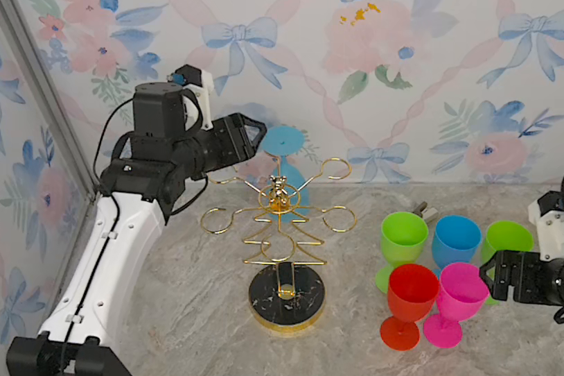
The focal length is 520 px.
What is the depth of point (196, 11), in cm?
94.4
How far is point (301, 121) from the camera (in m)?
1.137
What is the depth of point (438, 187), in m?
1.244
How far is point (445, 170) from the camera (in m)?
1.244
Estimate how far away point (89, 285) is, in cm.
50.1
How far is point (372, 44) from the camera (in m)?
0.997
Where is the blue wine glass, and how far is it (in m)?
(455, 238), 0.930 m
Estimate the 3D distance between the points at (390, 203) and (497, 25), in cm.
42.8
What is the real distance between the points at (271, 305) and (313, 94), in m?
0.445
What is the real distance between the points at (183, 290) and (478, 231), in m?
0.584
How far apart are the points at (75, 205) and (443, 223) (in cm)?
84.6
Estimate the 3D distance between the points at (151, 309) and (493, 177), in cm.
85.1
